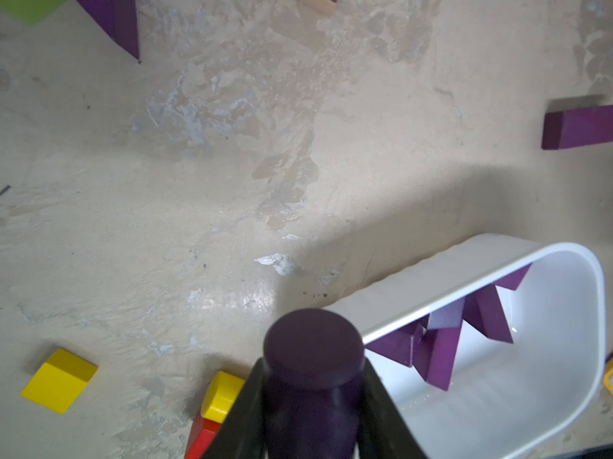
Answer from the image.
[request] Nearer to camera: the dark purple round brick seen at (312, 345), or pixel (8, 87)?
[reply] the dark purple round brick seen at (312, 345)
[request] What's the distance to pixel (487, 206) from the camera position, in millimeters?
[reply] 223 mm
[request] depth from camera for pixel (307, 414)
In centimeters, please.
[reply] 6.6 cm
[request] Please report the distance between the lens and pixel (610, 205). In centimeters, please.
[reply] 24.6 cm
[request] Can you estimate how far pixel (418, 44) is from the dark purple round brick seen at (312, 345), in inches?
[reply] 8.1 in
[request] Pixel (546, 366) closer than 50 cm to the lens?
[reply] yes
